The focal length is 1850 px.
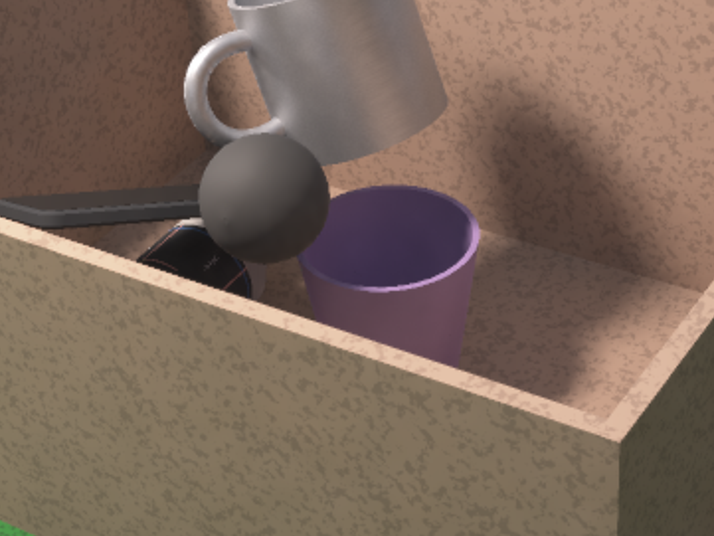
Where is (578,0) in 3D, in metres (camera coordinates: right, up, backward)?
(0.102, 0.123, -0.863)

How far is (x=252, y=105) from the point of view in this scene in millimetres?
1015

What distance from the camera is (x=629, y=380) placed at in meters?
0.87

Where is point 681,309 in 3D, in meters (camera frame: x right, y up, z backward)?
(0.157, -0.020, -0.907)

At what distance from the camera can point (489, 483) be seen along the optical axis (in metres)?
0.63

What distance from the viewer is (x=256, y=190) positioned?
770mm

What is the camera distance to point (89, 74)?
0.94 metres

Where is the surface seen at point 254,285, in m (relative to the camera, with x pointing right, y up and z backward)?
(-0.050, -0.009, -0.900)

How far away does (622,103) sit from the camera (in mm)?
881

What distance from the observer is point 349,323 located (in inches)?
32.32

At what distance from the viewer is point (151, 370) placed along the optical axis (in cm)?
69.6

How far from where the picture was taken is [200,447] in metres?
0.70
